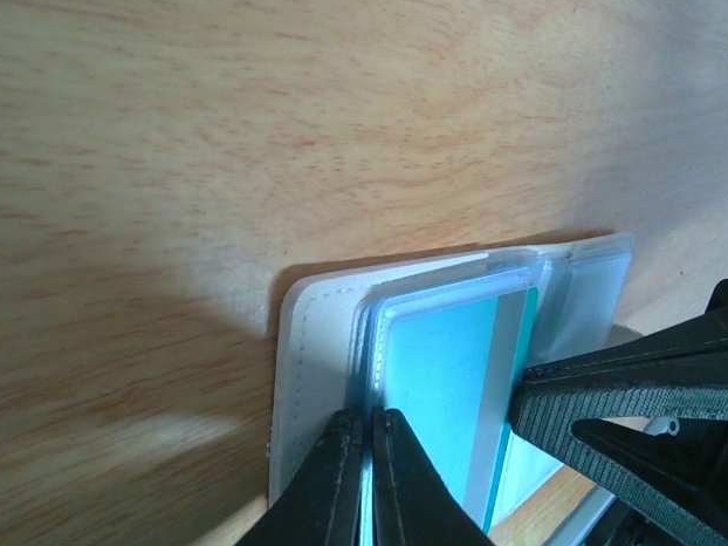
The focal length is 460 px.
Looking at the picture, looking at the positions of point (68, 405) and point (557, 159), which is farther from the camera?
point (557, 159)

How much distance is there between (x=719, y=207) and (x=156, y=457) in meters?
0.34

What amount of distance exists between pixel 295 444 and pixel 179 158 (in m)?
0.06

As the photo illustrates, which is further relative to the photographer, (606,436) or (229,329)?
(606,436)

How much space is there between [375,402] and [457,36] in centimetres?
7.4

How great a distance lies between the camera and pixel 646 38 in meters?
0.14

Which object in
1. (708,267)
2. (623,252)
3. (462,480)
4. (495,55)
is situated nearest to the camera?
(495,55)

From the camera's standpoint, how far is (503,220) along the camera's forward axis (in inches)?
4.69

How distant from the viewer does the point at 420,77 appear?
0.280ft

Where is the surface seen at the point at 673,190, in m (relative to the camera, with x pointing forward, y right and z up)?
(0.211, 0.144, 0.038)

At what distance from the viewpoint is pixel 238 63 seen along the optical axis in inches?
2.44

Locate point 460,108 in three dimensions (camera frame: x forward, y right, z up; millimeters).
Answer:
(95, 20, 34)

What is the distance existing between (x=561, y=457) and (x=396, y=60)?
4.36 inches

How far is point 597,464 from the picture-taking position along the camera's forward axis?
12.3 cm

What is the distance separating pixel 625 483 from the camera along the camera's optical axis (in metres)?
0.12

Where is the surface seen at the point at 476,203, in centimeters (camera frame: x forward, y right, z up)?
(10.9, 2.7, 1.7)

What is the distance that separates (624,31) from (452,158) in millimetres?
82

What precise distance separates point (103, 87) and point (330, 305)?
47mm

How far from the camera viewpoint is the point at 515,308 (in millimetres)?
120

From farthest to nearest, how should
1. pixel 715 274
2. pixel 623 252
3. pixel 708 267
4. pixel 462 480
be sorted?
pixel 715 274
pixel 708 267
pixel 623 252
pixel 462 480

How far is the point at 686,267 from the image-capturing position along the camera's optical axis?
27.6cm

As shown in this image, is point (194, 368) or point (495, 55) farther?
point (495, 55)

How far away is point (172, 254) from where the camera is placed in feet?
0.21
